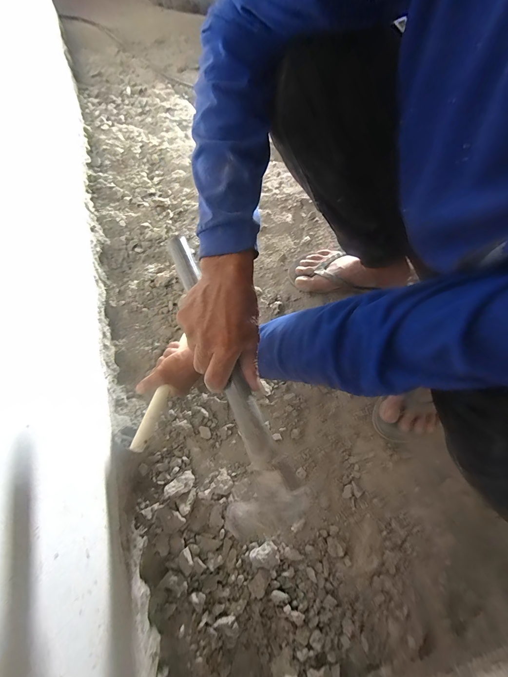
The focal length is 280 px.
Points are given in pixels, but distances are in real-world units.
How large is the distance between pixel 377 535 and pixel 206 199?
54.8cm

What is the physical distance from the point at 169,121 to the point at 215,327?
87.4 cm

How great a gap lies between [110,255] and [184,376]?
38.0 cm

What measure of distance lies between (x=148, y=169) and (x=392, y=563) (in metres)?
1.002

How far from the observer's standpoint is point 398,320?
234 millimetres

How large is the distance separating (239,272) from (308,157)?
170mm

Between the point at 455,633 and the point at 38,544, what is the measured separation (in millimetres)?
556

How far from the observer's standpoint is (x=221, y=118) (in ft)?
0.870

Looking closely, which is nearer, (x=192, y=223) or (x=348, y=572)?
(x=348, y=572)

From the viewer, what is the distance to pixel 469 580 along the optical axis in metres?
0.432

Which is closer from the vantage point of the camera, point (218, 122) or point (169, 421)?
point (218, 122)

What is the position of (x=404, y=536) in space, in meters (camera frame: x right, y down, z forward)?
(0.244, 0.321, 0.450)

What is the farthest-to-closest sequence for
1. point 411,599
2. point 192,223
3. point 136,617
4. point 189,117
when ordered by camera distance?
1. point 189,117
2. point 192,223
3. point 411,599
4. point 136,617

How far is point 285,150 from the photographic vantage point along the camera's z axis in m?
0.328

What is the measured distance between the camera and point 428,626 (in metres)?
0.403

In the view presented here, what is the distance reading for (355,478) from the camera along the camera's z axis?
48.0cm

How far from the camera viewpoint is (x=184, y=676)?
1.233ft

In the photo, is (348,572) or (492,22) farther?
(348,572)

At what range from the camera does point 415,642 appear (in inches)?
15.16

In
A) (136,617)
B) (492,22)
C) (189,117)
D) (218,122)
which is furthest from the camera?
(189,117)

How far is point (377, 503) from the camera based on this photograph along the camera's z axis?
467mm

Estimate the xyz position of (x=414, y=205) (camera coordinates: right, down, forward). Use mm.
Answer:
(154, -128, 267)

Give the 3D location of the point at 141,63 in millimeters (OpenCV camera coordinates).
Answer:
(-384, -939, 947)
